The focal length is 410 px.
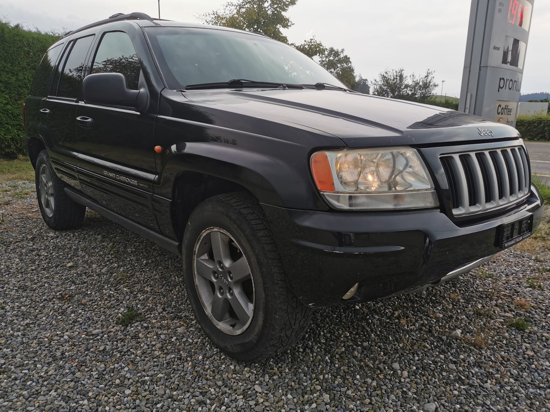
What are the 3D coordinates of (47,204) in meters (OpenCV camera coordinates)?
(-2.47, -0.02, 4.45)

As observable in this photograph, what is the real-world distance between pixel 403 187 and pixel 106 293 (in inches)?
91.1

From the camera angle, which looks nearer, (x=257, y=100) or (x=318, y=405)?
(x=318, y=405)

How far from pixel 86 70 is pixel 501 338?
3574 mm

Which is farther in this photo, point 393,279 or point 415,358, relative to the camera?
point 415,358

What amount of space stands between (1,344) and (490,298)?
10.3ft

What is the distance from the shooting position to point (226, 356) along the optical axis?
2.25m

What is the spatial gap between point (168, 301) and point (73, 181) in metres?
1.56

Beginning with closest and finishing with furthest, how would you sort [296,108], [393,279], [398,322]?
[393,279] → [296,108] → [398,322]

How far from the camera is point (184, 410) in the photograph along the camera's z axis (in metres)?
1.86

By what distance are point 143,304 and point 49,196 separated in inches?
90.5

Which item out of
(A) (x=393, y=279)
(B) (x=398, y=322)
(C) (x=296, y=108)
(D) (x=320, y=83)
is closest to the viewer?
(A) (x=393, y=279)

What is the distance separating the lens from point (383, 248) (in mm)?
1623

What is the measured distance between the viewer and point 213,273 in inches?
88.0

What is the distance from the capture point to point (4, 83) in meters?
9.09

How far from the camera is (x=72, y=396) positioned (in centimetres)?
194

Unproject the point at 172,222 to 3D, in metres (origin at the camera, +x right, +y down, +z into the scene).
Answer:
(-0.61, 0.10, 2.44)

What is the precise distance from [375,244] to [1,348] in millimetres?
2168

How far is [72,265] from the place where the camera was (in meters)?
3.52

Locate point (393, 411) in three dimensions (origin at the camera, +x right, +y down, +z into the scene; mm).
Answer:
(532, 927, 1843)

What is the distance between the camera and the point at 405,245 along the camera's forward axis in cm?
163

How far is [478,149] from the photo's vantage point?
6.38 ft

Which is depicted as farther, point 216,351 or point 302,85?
point 302,85
